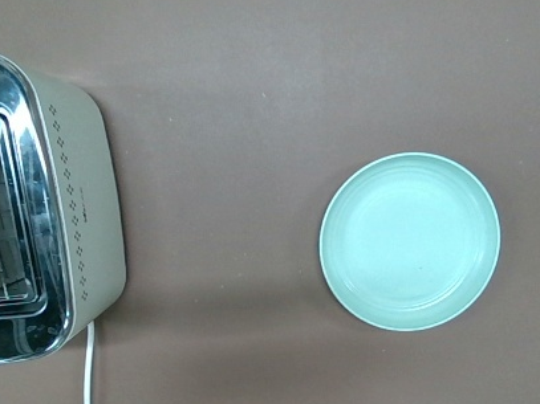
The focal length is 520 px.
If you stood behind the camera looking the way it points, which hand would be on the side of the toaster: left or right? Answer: Left.
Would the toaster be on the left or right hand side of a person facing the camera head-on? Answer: Right.
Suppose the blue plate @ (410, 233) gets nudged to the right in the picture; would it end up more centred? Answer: No.
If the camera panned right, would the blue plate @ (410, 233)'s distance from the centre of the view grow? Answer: No.
